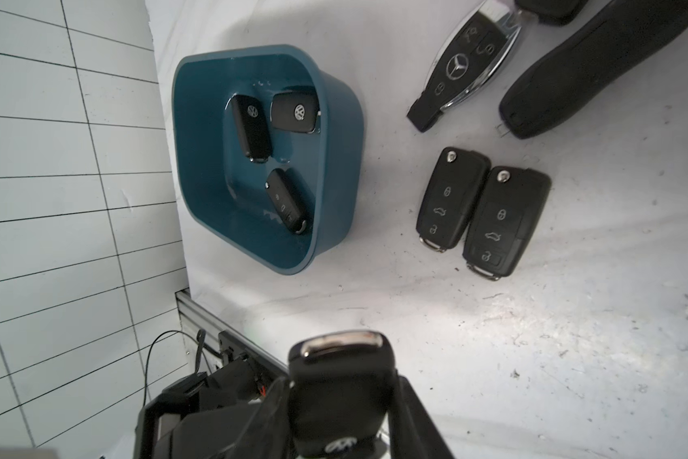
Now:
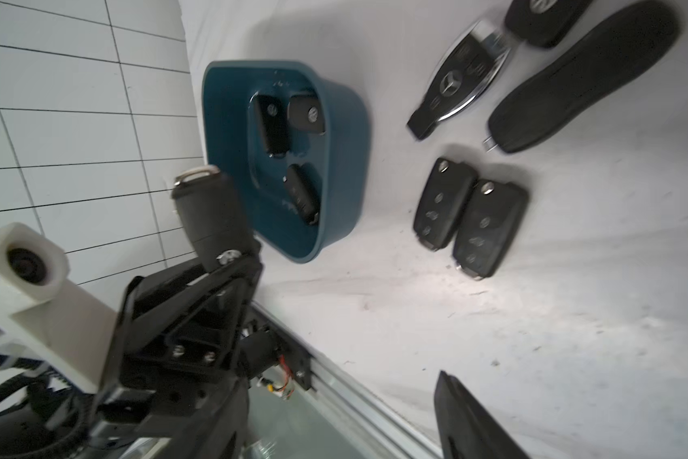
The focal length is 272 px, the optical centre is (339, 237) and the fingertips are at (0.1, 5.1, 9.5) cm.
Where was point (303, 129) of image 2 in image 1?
[288, 129]
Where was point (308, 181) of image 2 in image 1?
[293, 187]
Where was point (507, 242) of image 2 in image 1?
[527, 234]
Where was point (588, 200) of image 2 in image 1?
[615, 182]
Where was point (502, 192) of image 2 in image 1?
[521, 178]
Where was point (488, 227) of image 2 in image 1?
[506, 219]
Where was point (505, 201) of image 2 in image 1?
[527, 187]
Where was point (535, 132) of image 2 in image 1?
[556, 110]
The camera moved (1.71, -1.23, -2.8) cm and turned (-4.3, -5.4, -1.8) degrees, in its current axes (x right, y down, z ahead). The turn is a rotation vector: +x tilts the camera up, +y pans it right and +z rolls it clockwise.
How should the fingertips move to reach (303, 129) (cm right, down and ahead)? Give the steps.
Match in image 1: (288, 129)
Lens distortion: small
Corrected for the turn = (288, 129) rotated by (4.3, 5.4, 1.8) degrees = (317, 105)
Parallax in y = 105 - 129 = -24 px
Pixels from centre = 105 - 237 = -132 px
Depth = (focal length * move down - pixels from centre * move ahead) / parallax = (272 * (-1.23) - (-132) * (-2.8)) / (-24) = (-334.56 - 369.6) / (-24) = -704.16 / (-24) = 29.3 cm
Right of the camera ~ -3.9 cm
Down from the camera ~ -10.9 cm
From the fingertips = (right, down, depth) - fingertips = (-3.9, -10.9, 29.3) - (0.1, 5.1, 9.5) = (-4.0, -16.0, 19.8) cm
Between the fingers? no
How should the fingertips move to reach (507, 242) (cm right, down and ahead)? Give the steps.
Match in image 1: (527, 234)
Lens distortion: small
Corrected for the turn = (527, 234) rotated by (4.3, 5.4, 1.8) degrees = (569, 219)
Parallax in x = 569 - 507 = 62 px
Pixels from centre = 569 - 339 = 230 px
Depth = (focal length * move right - pixels from centre * move ahead) / parallax = (272 * 1.71 - 230 * (-2.8)) / 62 = (465.12 - (-644)) / 62 = 1109.12 / 62 = 17.9 cm
Right of the camera = (x - centre x) * depth / focal length = (507 - 339) * 17.9 / 272 = 11.1 cm
Down from the camera = (y - centre y) * depth / focal length = (242 - 237) * 17.9 / 272 = 0.3 cm
From the fingertips = (right, down, depth) - fingertips = (11.1, 0.3, 17.9) - (0.1, 5.1, 9.5) = (11.0, -4.8, 8.4) cm
Between the fingers? no
